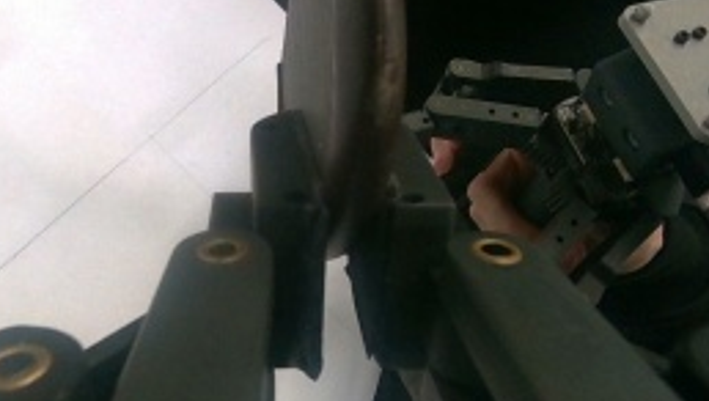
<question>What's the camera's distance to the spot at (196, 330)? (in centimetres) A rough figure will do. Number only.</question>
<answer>7</answer>
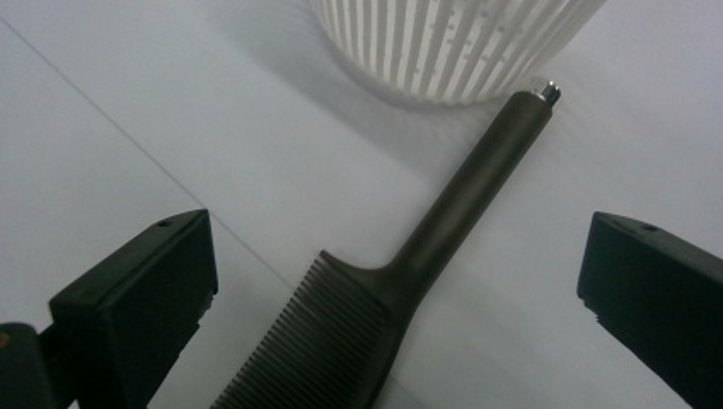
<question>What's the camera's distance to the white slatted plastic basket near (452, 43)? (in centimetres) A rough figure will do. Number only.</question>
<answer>12</answer>
